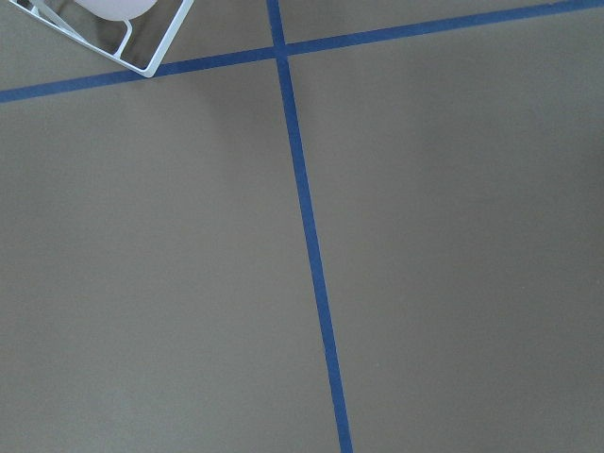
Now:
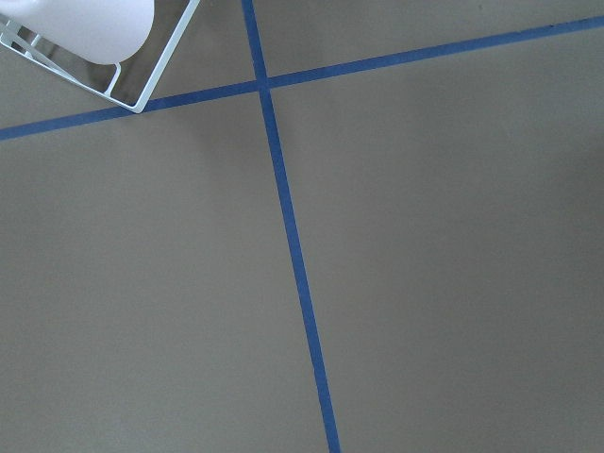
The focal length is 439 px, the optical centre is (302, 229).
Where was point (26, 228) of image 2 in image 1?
[31, 195]
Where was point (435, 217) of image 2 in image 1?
[455, 196]
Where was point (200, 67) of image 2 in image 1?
[215, 31]
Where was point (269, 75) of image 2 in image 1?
[287, 41]
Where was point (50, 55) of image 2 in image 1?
[59, 10]
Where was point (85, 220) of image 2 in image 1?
[92, 188]
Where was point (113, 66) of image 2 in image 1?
[123, 25]
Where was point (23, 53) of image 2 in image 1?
[29, 9]
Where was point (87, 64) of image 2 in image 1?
[96, 22]
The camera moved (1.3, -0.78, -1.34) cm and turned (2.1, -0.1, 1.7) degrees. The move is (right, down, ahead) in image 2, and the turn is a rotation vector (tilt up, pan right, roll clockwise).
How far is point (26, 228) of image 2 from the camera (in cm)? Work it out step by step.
Match in image 1: (31, 195)
Lens distortion: small
Without the rotation = (31, 195) rotated by (-2.1, 0.1, -1.7) degrees = (32, 219)
Parallax in y = 219 - 228 = -9 px, too small to triangulate
Depth by eye ~ 38.2 cm
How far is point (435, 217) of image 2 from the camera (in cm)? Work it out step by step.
Match in image 1: (455, 196)
Lens distortion: small
Without the rotation = (455, 196) rotated by (-2.1, 0.1, -1.7) degrees = (455, 208)
Parallax in x = 455 - 435 = 20 px
Pixels from centre = 455 - 302 = 153 px
Depth = (focal length * move right - pixels from centre * move ahead) / parallax = (439 * 1.3 - 153 * (-1.34)) / 20 = (570.7 - (-205.02)) / 20 = 775.72 / 20 = 38.8 cm
